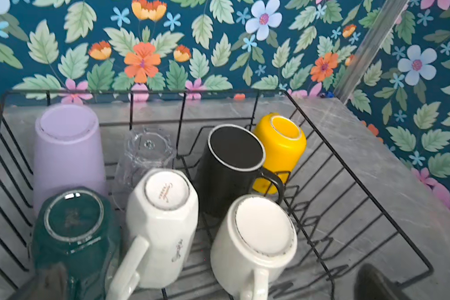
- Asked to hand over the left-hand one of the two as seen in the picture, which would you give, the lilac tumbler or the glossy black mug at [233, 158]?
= the lilac tumbler
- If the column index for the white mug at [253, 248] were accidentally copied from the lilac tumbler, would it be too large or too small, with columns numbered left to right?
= too small
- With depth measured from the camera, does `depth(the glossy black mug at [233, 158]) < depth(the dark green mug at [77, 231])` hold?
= no
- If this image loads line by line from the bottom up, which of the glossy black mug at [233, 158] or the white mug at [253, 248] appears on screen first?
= the white mug
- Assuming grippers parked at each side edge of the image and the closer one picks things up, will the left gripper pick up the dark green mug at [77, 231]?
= yes
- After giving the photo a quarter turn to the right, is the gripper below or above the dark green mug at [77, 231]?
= below
